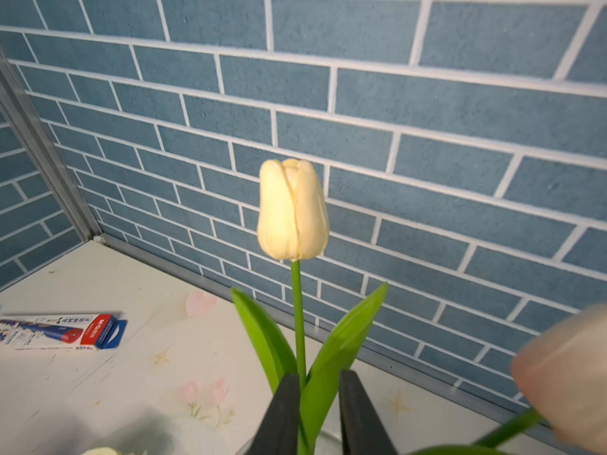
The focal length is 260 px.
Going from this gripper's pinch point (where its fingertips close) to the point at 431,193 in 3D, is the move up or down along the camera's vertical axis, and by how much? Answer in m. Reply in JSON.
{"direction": "up", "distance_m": 0.083}

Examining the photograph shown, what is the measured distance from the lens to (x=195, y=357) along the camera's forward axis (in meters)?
0.378

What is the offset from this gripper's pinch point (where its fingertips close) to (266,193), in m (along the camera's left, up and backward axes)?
(0.020, 0.068, -0.022)

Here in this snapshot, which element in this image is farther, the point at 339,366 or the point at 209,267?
the point at 209,267

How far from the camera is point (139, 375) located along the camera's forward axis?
0.358 m

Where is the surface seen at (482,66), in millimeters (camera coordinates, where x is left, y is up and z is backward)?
(-125, 105, -177)

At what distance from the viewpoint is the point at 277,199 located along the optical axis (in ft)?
0.370

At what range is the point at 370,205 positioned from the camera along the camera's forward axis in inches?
10.64

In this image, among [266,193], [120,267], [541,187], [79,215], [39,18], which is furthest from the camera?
[79,215]

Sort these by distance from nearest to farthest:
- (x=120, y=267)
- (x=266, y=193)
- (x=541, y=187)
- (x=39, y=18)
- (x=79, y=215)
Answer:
(x=266, y=193)
(x=541, y=187)
(x=39, y=18)
(x=120, y=267)
(x=79, y=215)

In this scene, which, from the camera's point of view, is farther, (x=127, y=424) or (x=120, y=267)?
(x=120, y=267)

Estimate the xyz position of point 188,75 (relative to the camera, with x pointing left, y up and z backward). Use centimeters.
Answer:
(12.8, 15.9, -29.6)

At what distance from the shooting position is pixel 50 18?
1.120ft

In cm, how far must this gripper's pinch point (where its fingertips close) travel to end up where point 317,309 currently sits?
31.8

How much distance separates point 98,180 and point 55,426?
37.4 centimetres

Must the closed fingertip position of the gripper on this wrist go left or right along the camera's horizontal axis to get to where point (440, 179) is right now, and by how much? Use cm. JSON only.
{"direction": "right", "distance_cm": 11.9}

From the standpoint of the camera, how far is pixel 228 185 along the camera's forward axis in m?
0.361

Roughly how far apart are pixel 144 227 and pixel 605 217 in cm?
64.5

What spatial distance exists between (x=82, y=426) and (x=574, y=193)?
54.6 cm

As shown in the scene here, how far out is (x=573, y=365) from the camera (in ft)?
0.248

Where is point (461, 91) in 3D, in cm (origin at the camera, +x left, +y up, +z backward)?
(-11.8, 9.4, -18.9)

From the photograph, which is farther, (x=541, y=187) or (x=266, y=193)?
(x=541, y=187)

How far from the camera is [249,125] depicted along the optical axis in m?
0.294

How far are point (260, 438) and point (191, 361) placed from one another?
370 mm

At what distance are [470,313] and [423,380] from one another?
0.135 m

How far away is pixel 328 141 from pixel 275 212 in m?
0.166

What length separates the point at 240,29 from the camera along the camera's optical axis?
24.5 centimetres
